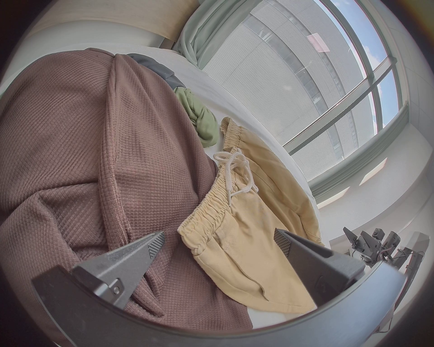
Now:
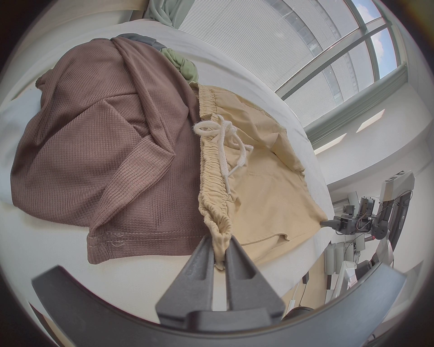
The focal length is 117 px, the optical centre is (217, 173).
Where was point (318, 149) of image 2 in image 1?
[321, 203]
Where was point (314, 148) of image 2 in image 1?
[317, 202]
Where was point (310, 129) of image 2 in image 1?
[314, 184]
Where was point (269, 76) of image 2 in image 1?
[279, 131]
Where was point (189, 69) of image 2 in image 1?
[208, 126]
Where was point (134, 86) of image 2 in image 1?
[100, 160]
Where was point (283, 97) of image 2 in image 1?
[290, 153]
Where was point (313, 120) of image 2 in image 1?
[317, 175]
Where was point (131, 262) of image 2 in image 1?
out of view
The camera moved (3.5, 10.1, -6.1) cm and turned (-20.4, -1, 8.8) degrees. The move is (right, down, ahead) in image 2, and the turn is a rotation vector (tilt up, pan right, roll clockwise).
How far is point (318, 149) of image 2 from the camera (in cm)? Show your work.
In image 1: (321, 203)
Lens distortion: too large to triangulate
Depth by eye ~ 161.9 cm
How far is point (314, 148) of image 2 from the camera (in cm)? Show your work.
In image 1: (317, 202)
Lens distortion: too large to triangulate
Depth by eye ~ 165.1 cm
